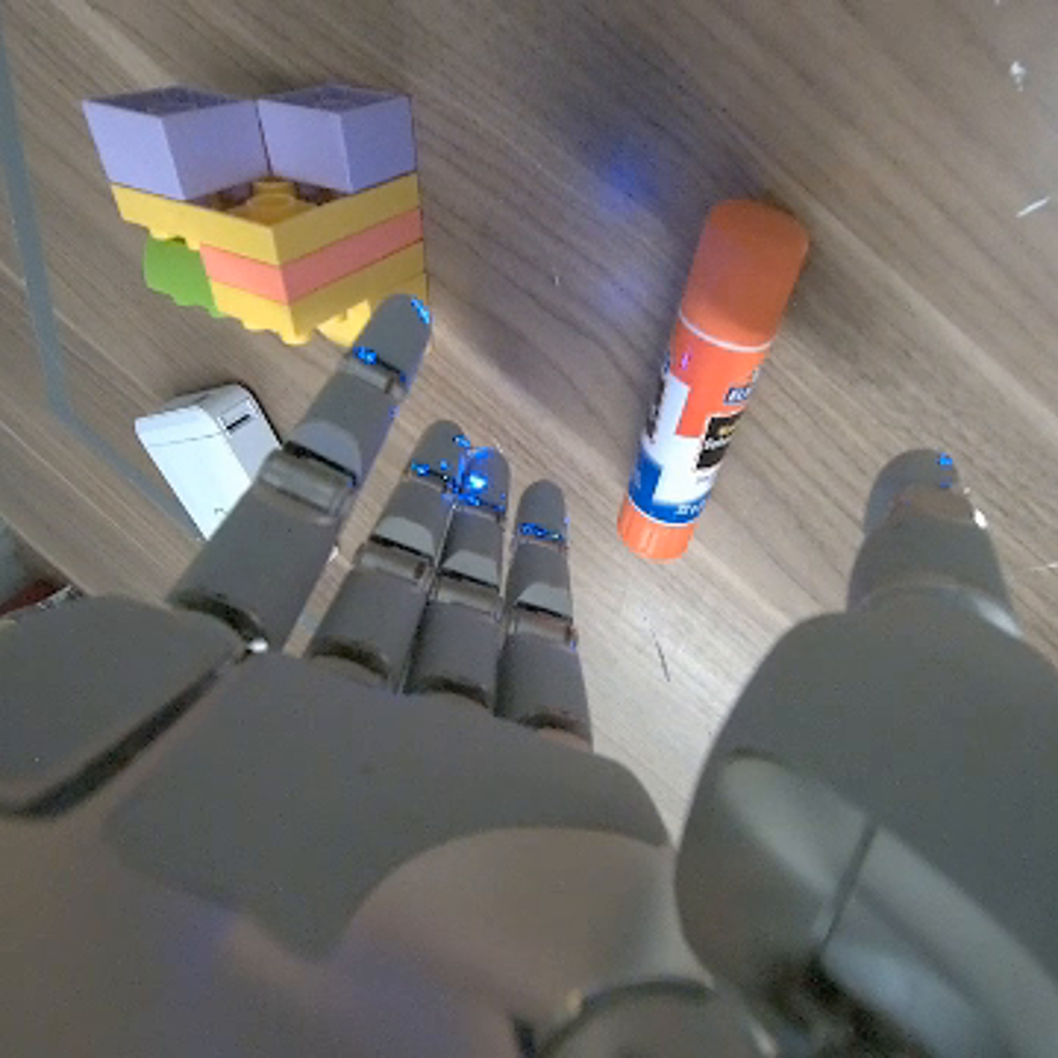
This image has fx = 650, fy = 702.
how long the glue stick located at (x=709, y=383) in real life
Answer in mm. A rough figure will do.
Answer: 104
Jaw opening for the glue stick located at (x=709, y=383)? Answer in mm. A rough figure will do.
Answer: 25
